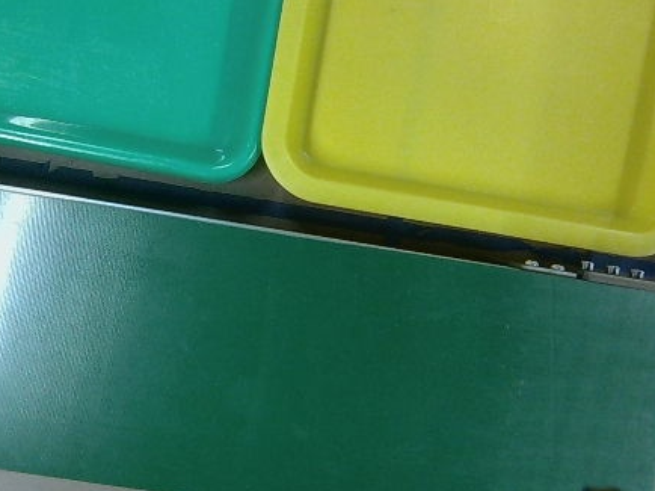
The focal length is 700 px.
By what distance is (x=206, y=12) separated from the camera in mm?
424

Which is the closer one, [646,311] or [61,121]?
[646,311]

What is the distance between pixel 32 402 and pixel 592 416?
307mm

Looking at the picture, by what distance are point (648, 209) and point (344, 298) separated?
0.203m

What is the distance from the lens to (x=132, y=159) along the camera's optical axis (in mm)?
406

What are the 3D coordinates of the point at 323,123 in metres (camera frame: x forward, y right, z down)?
(0.433, -0.002, -0.076)

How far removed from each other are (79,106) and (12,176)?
0.060 meters

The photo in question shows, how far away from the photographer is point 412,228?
17.39 inches

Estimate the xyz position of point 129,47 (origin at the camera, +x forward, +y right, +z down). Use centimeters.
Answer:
(42.3, -12.1, -12.0)

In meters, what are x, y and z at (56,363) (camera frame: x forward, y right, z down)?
(0.374, -0.146, 0.064)

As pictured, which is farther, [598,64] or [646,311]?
[598,64]

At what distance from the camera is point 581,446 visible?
39.0 centimetres

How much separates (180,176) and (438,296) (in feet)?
0.540

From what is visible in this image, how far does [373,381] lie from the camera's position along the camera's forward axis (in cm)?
38.2

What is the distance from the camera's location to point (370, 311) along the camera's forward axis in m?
0.379

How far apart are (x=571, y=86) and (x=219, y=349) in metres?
0.269

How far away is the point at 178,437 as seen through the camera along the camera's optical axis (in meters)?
0.379

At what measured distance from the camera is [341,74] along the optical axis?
0.431 metres

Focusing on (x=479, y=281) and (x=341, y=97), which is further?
(x=341, y=97)

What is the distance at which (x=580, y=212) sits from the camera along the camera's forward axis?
17.36 inches

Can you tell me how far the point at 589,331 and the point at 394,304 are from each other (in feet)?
0.355
